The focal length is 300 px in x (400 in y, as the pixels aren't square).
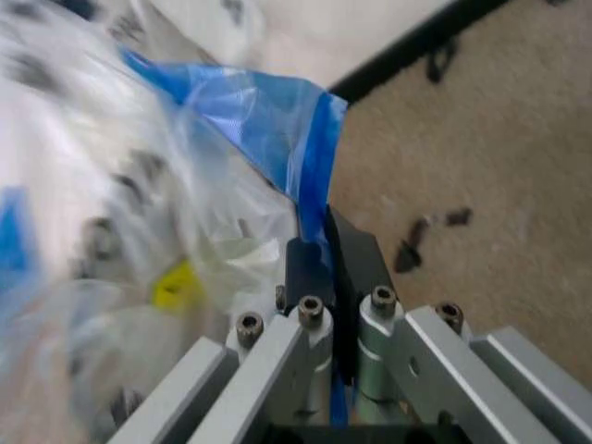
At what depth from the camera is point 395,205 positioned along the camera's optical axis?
45.3 centimetres

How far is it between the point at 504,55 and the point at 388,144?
0.639 ft

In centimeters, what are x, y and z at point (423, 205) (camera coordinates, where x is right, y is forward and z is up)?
(19.0, 43.2, 2.0)

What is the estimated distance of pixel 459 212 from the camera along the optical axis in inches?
15.88

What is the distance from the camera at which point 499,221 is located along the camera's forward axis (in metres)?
0.373

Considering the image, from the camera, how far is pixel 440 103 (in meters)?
0.478

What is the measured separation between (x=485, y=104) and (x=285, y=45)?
0.312 metres

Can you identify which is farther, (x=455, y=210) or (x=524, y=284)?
(x=455, y=210)

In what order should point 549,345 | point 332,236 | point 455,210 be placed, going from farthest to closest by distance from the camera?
point 455,210, point 549,345, point 332,236

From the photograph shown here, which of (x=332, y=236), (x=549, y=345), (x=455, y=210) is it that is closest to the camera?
(x=332, y=236)

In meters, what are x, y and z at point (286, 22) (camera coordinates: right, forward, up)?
(-0.008, 0.463, 0.234)

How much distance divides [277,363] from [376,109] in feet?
1.727

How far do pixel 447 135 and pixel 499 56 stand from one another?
12.3 cm

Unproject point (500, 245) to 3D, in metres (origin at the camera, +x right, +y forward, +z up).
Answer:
(0.256, 0.362, -0.020)

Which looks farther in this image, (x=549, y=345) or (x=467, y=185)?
(x=467, y=185)

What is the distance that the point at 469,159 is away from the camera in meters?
0.423

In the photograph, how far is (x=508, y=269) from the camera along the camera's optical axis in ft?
1.142

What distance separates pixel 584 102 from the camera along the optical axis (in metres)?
0.371

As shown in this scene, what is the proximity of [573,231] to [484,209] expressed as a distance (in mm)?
89

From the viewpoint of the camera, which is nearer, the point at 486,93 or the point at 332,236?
the point at 332,236

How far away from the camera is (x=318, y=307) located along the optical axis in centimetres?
8.7

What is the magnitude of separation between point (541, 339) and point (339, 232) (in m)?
0.325

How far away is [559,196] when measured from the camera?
348mm
